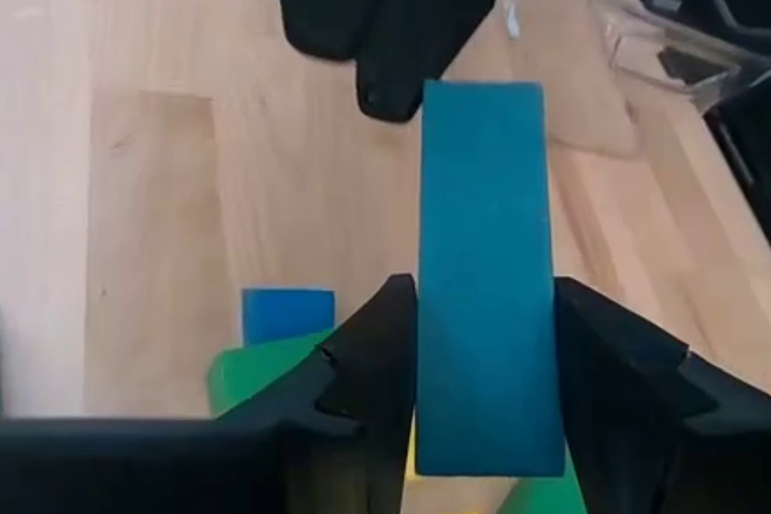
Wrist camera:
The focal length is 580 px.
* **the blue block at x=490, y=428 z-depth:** 9.1 cm
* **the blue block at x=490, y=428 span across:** 2.2 cm
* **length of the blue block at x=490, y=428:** 6.6 cm
